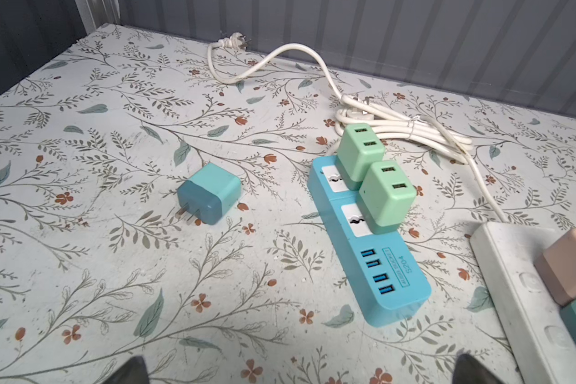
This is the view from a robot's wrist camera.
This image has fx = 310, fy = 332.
If the loose teal plug were nudged slightly leftward in the image, would it get farther sideways from the blue power strip?
(1) no
(2) yes
(2)
In a mirror-image copy of the picture, is the loose teal plug farther left than the blue power strip?
(1) no
(2) yes
(1)
